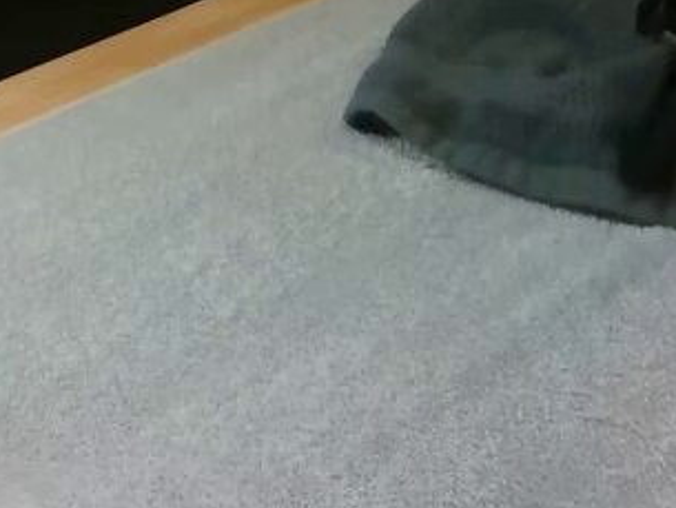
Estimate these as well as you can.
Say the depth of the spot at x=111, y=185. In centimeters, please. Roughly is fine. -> 67 cm
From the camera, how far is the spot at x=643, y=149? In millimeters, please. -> 656 mm
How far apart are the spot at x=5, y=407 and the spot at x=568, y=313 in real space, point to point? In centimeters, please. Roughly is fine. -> 24 cm
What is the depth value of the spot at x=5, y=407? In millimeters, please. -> 562 mm
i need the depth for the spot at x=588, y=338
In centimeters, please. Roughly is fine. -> 58 cm
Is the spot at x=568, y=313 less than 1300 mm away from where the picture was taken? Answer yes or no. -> Yes
